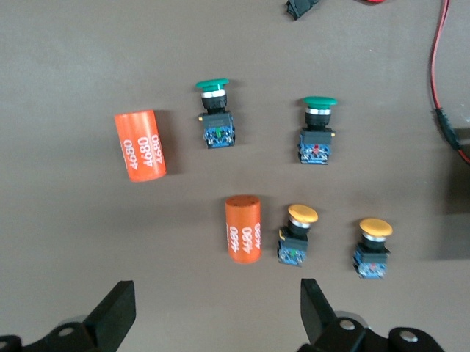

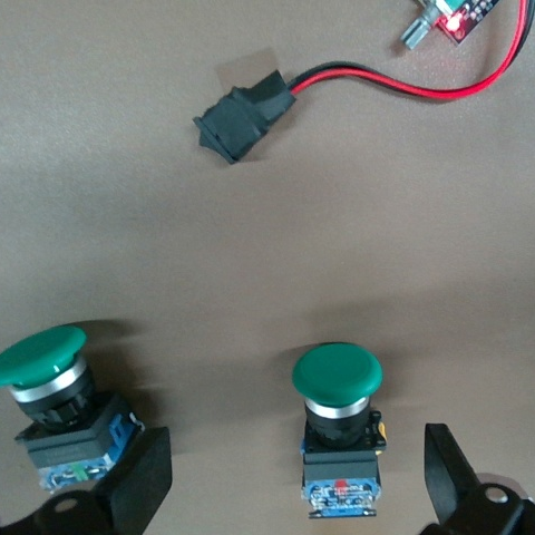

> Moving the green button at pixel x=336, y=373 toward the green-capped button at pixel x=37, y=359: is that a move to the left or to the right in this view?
left
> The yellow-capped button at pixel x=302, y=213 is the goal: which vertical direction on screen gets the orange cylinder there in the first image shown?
down
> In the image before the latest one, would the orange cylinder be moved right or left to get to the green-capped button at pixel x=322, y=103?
right
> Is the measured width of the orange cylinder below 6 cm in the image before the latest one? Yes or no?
yes
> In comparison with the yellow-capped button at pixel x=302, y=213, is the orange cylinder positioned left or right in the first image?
left
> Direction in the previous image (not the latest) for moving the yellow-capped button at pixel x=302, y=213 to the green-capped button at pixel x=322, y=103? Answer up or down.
up
